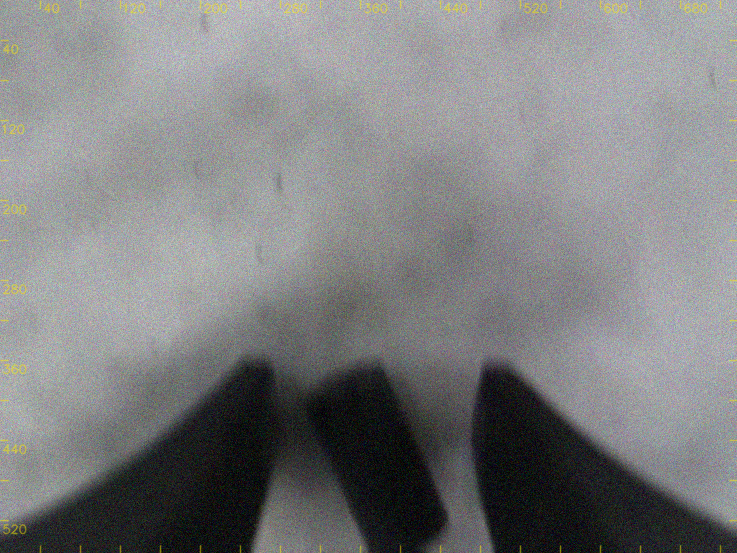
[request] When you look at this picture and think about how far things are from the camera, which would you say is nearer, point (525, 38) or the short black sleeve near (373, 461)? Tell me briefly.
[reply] The short black sleeve near (373, 461) is closer to the camera.
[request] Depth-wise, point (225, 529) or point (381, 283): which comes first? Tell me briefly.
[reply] Point (225, 529), it seems.
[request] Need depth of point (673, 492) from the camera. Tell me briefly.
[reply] Somewhere near 137 mm.
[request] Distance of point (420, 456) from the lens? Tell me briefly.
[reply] I'd say 120 mm.
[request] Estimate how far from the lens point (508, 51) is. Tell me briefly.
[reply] Looks like 139 mm.
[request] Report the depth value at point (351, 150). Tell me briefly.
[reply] It's roughly 133 mm from the lens.
